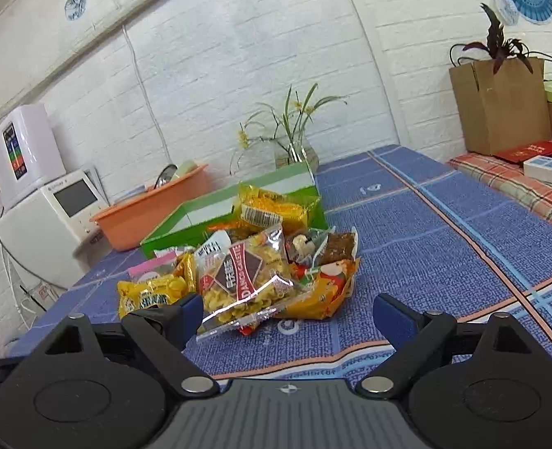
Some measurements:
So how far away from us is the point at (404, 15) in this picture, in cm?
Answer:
~66.2 cm
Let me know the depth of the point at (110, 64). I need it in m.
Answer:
~0.793 m
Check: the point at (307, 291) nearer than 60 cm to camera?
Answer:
Yep
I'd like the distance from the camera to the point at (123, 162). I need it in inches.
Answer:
~36.0 in
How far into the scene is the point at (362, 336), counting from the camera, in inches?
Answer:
~8.5 in
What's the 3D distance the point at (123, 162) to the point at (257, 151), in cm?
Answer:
~45.8 cm
